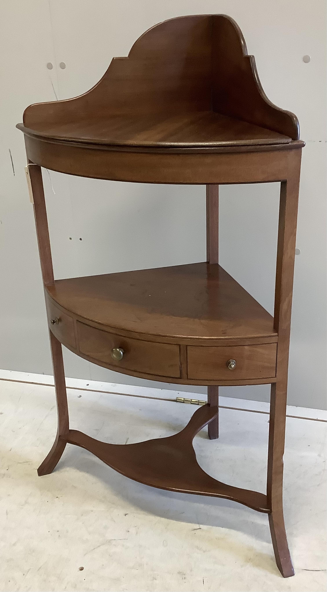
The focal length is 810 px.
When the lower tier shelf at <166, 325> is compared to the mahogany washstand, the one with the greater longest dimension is the mahogany washstand.
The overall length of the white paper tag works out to nine centimetres.
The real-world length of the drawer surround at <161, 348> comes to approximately forty-nine centimetres.
